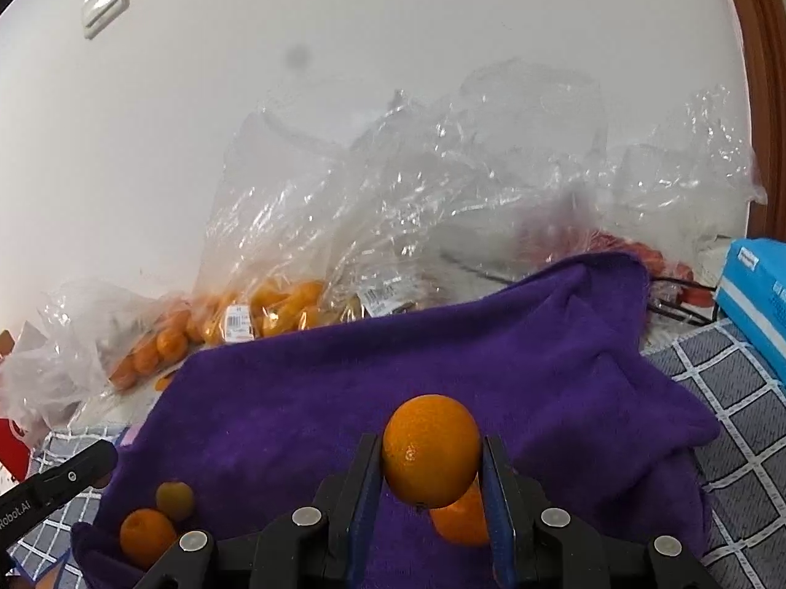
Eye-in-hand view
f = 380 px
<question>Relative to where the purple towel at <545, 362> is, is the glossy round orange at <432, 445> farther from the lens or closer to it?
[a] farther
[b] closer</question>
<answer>b</answer>
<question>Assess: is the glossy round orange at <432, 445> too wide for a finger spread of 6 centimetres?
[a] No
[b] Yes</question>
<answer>a</answer>
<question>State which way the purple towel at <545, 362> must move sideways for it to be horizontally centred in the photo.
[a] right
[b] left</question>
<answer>b</answer>
